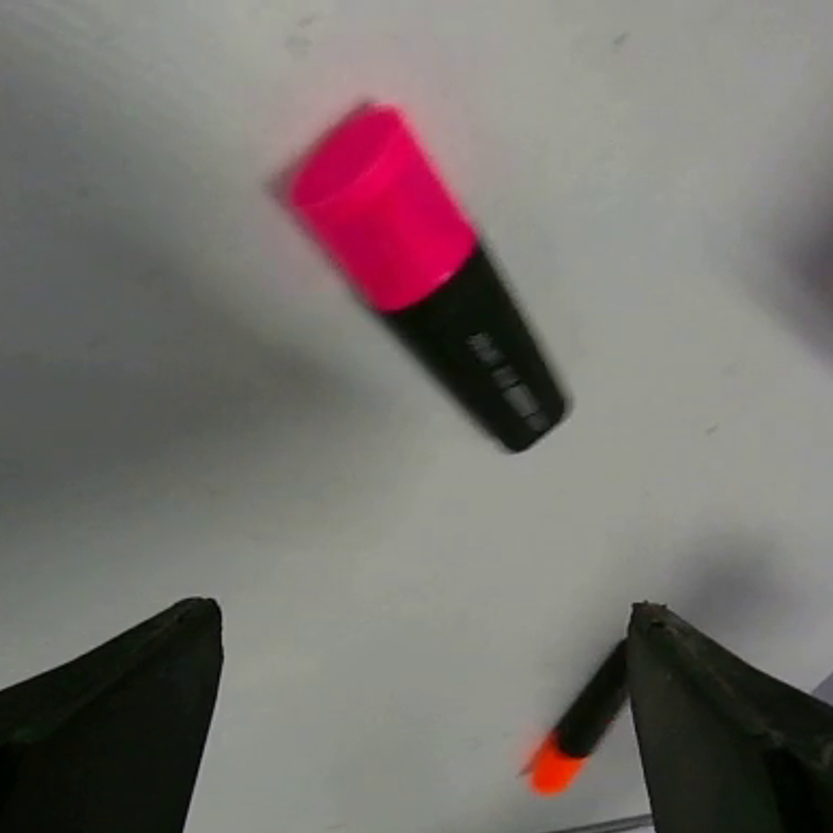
distance left right from fingers to the pink-ended marker at (369, 192)? Report lengths in centimetres.
Left: 1.0 centimeters
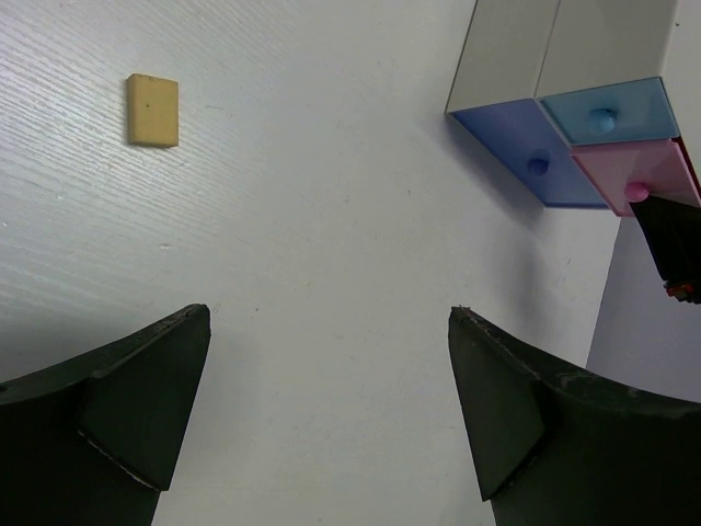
distance left right from fingers to the blue drawer at (515, 130)? Report lengths in centimetres.
Right: 15.5 centimeters
